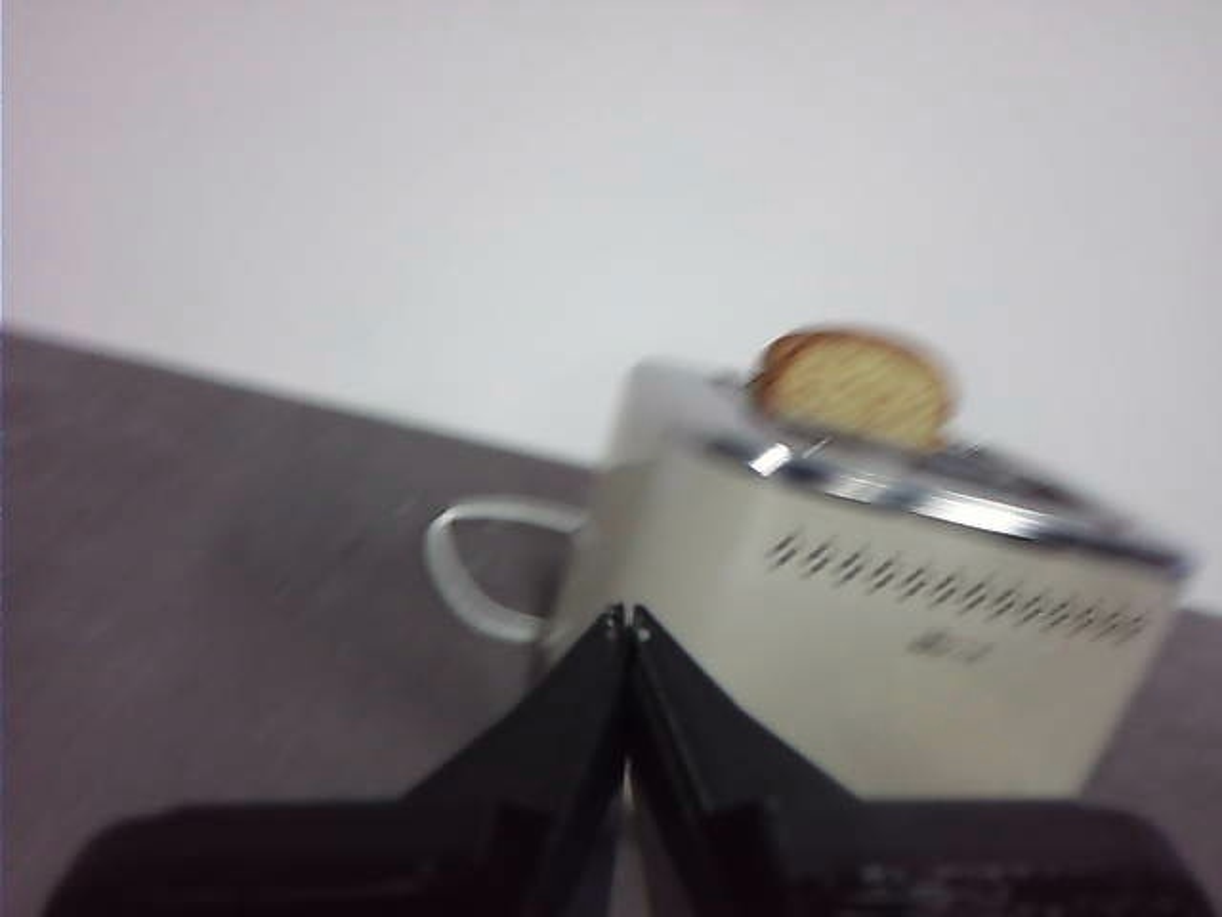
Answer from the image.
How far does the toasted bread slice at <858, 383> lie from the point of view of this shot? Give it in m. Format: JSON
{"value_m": 0.412}
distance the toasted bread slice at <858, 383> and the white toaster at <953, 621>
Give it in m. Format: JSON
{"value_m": 0.126}
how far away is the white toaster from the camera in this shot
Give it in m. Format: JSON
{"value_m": 0.337}
